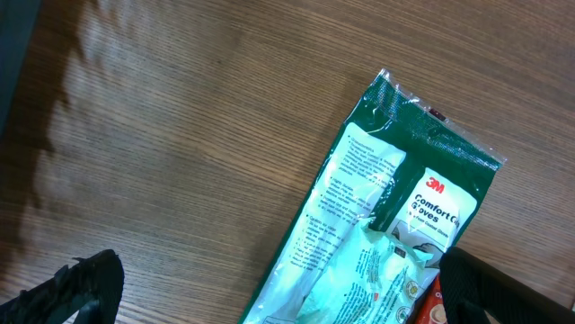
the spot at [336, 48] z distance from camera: 9.2 in.
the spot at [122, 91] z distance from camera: 8.4 in.
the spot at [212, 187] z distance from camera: 8.8 in.
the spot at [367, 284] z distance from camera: 7.8 in.
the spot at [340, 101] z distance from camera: 9.2 in.
